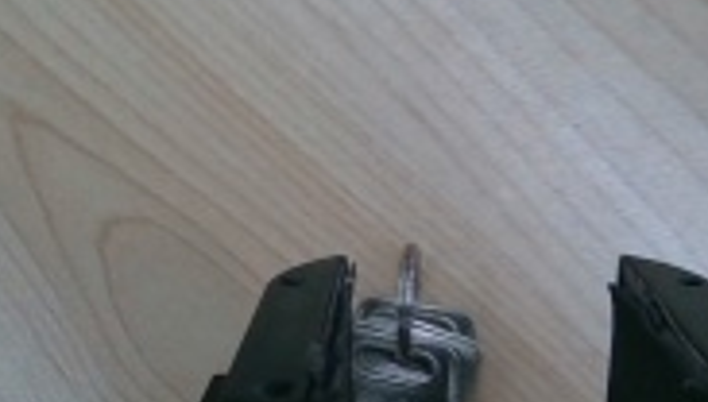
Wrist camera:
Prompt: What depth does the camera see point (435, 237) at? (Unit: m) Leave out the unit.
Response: 0.156

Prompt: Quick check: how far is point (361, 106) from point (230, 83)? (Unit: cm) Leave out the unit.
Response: 2.6

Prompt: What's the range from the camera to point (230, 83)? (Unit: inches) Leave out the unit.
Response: 6.5

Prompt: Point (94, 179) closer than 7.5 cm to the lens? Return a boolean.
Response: false

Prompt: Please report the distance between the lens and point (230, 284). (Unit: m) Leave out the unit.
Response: 0.159

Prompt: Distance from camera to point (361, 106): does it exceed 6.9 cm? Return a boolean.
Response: true

